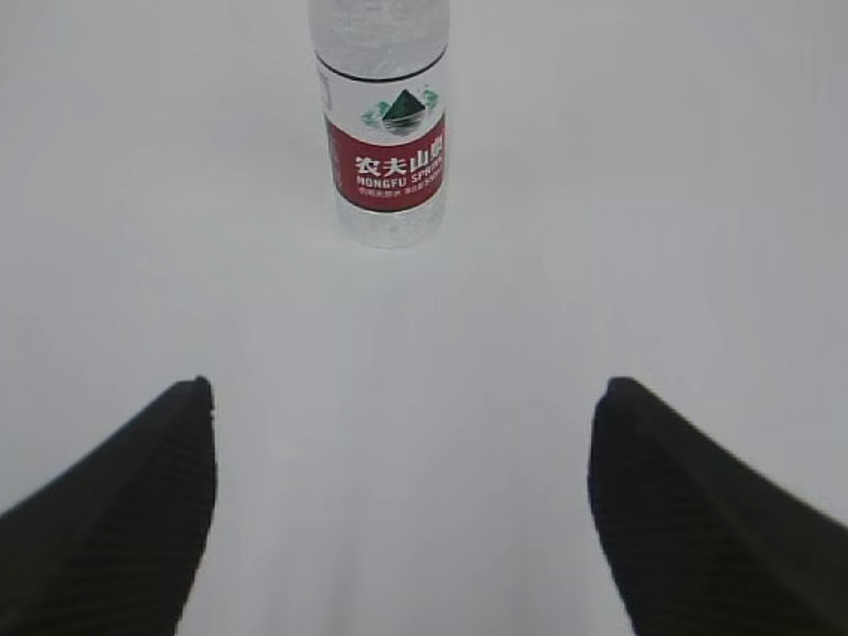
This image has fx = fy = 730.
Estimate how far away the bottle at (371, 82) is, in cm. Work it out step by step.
Actual span ≈ 6.3 cm
Edges: (320, 82), (448, 82)
Span in the image = 448 - 320 = 128 px
Depth = focal length × actual span / span in the image = 730 × 6.3 / 128 = 35.9 cm
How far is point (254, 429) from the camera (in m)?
0.373
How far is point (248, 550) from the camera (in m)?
0.338
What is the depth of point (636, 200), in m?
0.454
